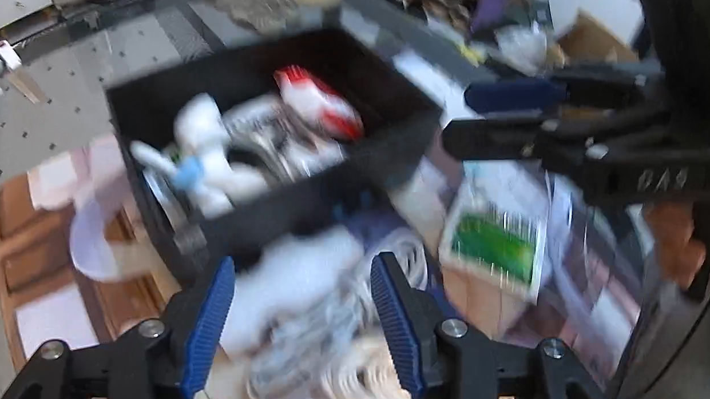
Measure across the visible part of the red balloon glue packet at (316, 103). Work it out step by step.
Actual size ≈ 7.7 cm
Endpoints: (278, 70), (356, 138)
Apparent size = √((356 - 278)² + (138 - 70)²) = 103 px
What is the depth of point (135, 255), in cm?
19.9
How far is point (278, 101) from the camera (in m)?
0.254
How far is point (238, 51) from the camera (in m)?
0.225
